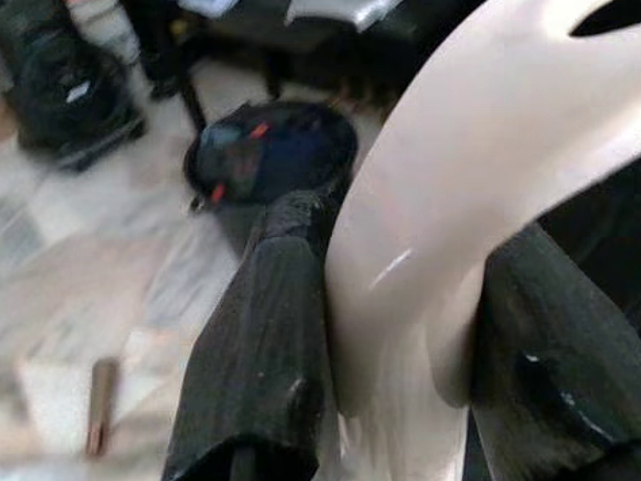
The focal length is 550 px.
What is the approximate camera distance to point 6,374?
39.20 inches

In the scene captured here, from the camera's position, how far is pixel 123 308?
1.051 m

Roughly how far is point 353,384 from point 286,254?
20 millimetres

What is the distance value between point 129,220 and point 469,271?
1.242 meters

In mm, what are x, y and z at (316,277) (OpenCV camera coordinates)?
(0, 5, 70)

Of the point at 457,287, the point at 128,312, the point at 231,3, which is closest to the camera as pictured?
the point at 457,287

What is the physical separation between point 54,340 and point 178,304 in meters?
0.233

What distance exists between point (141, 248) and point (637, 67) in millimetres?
1164

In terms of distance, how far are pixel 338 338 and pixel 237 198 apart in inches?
30.26

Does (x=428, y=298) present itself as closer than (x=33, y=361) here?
Yes

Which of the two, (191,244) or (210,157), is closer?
(210,157)

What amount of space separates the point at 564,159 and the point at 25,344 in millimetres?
1137

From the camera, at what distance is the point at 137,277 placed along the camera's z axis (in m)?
1.099

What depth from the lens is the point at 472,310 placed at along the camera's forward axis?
0.220 feet

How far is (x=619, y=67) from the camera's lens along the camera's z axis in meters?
0.070

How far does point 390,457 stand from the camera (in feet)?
0.272

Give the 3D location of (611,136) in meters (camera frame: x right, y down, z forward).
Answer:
(0.039, -0.014, 0.072)

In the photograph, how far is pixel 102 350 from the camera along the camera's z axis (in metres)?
0.995

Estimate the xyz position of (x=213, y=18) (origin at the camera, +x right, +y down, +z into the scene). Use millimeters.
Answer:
(-182, -381, 919)

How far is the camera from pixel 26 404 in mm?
949

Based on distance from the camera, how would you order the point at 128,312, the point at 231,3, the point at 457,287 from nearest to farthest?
the point at 457,287
the point at 231,3
the point at 128,312

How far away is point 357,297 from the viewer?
0.221ft

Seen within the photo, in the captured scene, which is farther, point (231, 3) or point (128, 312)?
point (128, 312)
